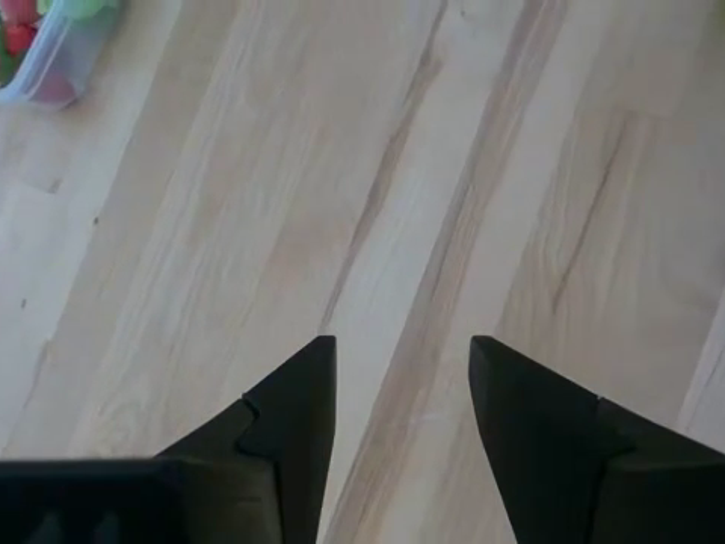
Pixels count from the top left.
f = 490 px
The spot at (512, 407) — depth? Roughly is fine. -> 8 centimeters, roughly.
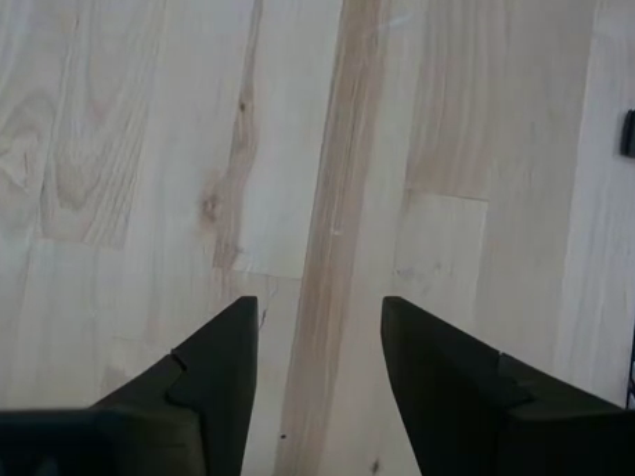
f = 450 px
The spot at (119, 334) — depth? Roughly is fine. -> 22 centimeters, roughly.
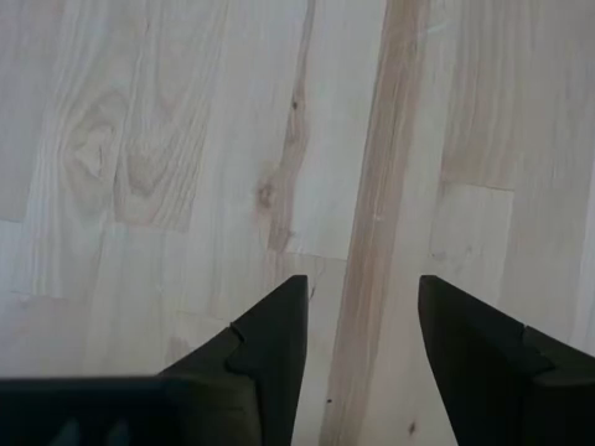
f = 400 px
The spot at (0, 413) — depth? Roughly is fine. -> 4 centimeters, roughly.
